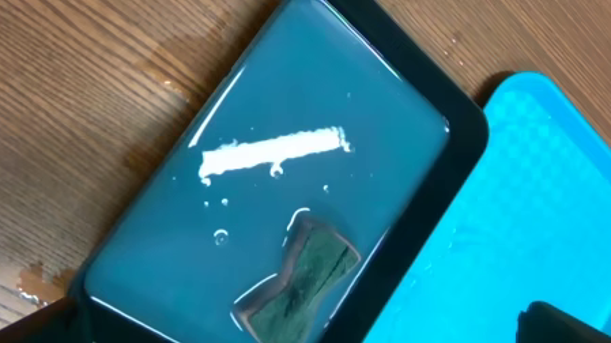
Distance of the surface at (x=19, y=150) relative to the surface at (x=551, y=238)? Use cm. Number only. 44.2
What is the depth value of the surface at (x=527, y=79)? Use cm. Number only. 37.5
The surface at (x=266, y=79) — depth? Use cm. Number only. 30.3
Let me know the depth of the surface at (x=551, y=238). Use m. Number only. 0.421
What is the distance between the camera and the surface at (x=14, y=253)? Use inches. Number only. 10.4
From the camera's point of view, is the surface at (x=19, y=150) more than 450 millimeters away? no
